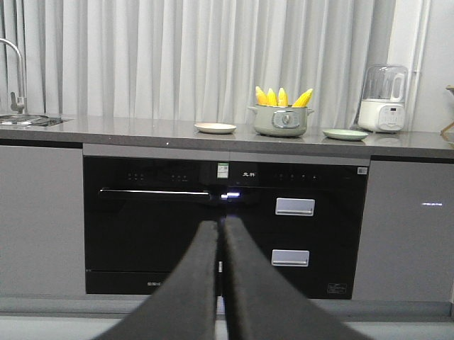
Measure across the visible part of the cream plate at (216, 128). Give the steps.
Real size: about 18.3 cm
Edges: (196, 128), (235, 128)
Size in the image = 235 - 196 = 39 px
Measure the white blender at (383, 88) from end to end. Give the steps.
Real size: about 35.3 cm
Edges: (380, 131), (386, 64)
Size in the image = sqrt((386 - 380)^2 + (131 - 64)^2) = 67 px
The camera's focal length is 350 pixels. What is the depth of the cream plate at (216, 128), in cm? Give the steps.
Depth = focal length * real size / size in the image = 350 * 18.3 / 39 = 164.2 cm
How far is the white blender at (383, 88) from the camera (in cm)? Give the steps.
Depth = focal length * real size / size in the image = 350 * 35.3 / 67 = 184.4 cm
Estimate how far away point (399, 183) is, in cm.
148.5
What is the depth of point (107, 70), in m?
1.987
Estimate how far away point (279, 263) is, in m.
1.547
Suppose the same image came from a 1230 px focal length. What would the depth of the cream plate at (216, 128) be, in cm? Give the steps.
Depth = focal length * real size / size in the image = 1230 * 18.3 / 39 = 577.2 cm
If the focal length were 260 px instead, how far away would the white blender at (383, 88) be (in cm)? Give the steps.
Depth = focal length * real size / size in the image = 260 * 35.3 / 67 = 137.0 cm
